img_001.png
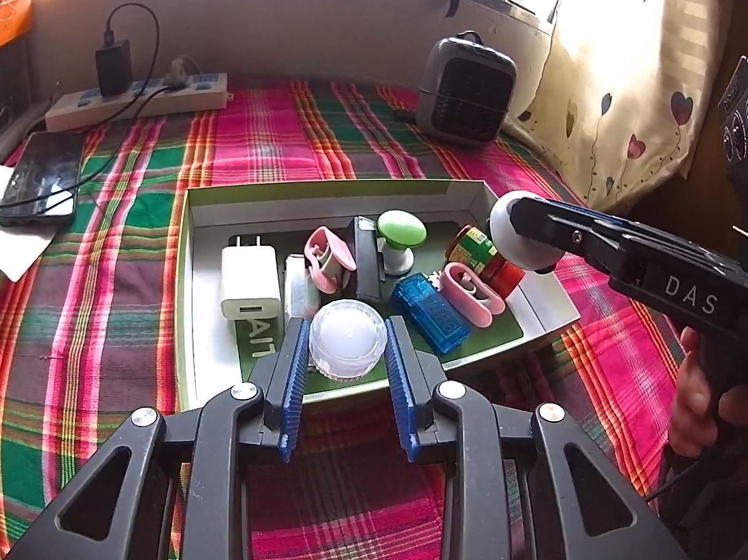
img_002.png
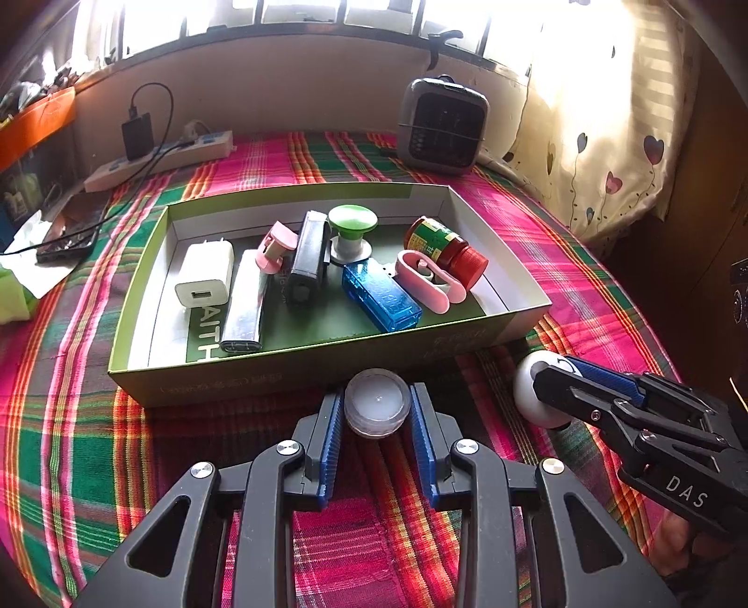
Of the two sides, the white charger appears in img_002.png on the left.
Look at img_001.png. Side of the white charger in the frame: left.
